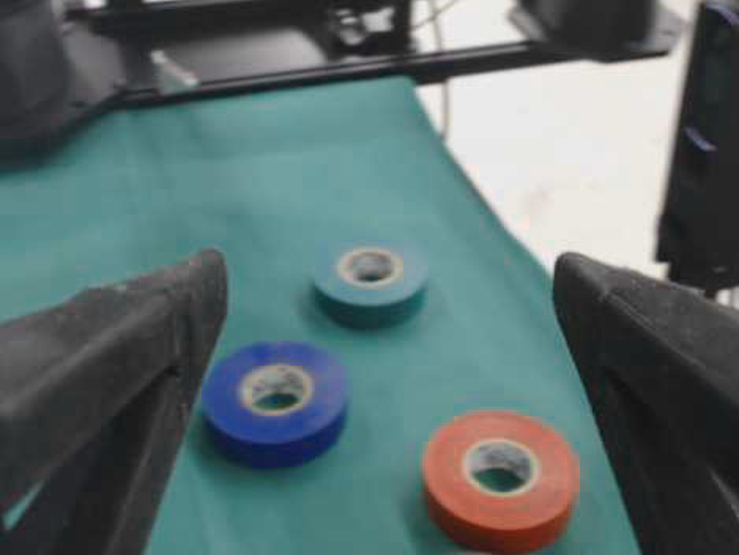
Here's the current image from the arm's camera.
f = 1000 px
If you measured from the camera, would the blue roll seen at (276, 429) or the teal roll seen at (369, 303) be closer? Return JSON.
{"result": "blue roll"}
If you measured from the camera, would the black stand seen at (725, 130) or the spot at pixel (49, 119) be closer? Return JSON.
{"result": "black stand seen at (725, 130)"}
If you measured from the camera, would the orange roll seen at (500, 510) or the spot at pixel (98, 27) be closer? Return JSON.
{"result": "orange roll seen at (500, 510)"}
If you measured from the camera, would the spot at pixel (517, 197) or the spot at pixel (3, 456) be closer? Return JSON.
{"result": "spot at pixel (3, 456)"}
